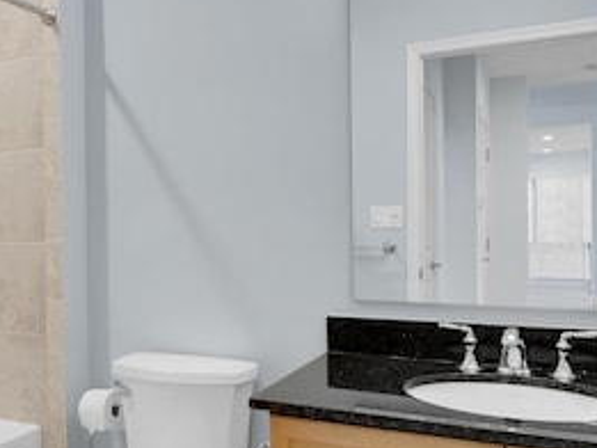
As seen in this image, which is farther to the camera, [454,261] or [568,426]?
[454,261]

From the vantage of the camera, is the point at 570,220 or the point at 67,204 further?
the point at 67,204

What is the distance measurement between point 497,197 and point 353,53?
0.56 m

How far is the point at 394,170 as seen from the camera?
6.54 feet

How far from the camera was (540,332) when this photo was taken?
1848mm

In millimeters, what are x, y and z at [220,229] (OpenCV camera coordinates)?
(-258, 20, 2165)

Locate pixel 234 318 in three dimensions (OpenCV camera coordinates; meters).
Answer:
(-0.21, 0.30, 2.15)

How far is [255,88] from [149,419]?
3.49 ft

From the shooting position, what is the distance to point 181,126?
2205 millimetres

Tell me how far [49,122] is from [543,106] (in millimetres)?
1511

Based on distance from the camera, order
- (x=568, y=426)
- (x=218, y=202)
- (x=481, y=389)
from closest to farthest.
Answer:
(x=568, y=426), (x=481, y=389), (x=218, y=202)

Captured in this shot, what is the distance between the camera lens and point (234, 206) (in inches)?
84.7

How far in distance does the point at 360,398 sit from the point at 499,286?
0.59 metres

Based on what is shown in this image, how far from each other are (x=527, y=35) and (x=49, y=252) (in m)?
1.59

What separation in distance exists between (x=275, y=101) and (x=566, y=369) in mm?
1062

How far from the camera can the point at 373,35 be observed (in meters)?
2.00

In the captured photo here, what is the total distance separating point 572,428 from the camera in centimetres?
134

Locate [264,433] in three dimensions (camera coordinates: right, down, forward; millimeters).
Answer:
(-117, 649, 2113)

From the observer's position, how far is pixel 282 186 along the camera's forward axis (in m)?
2.10

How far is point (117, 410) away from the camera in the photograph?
6.98ft

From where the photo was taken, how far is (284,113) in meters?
2.10

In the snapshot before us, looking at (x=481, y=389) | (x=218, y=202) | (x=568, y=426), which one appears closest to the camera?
(x=568, y=426)
